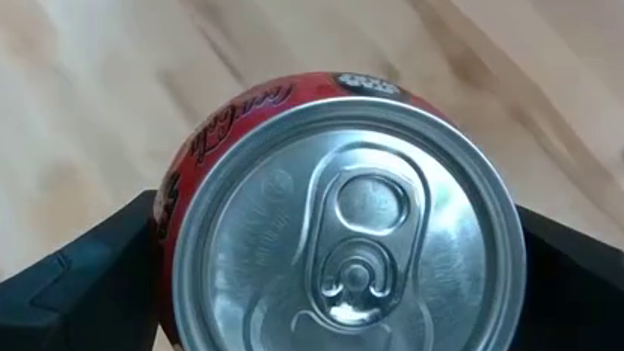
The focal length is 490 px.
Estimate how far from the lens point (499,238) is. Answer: 0.076m
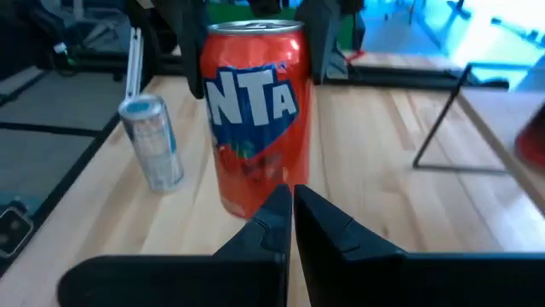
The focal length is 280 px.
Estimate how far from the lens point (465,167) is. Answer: 0.449m
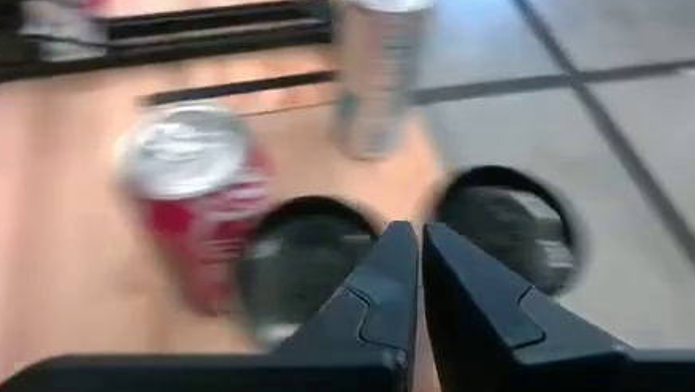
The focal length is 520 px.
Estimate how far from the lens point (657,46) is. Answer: 2.082m
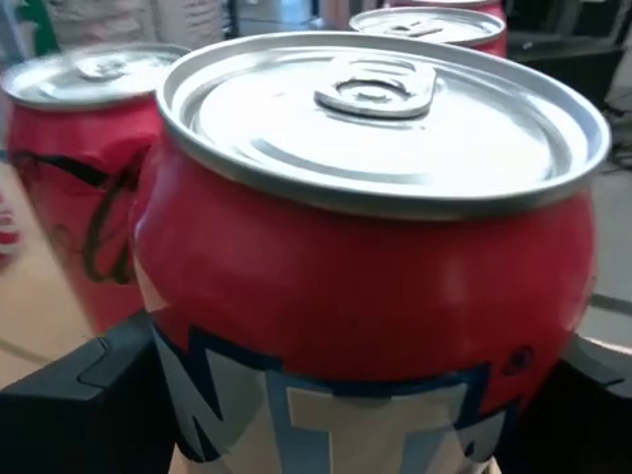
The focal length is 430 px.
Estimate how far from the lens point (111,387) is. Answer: 0.060m
